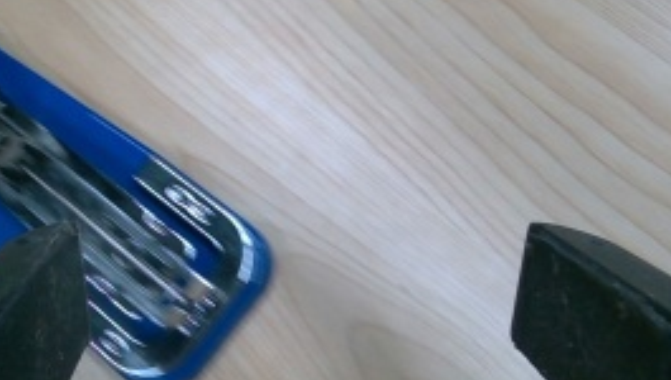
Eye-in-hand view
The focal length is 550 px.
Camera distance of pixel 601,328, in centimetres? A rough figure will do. approx. 8 centimeters
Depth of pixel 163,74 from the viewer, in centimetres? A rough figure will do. approx. 19 centimeters
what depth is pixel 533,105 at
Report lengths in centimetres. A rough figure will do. approx. 19 centimeters
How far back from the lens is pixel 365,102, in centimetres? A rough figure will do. approx. 19 centimeters
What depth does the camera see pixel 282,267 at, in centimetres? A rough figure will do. approx. 17 centimeters
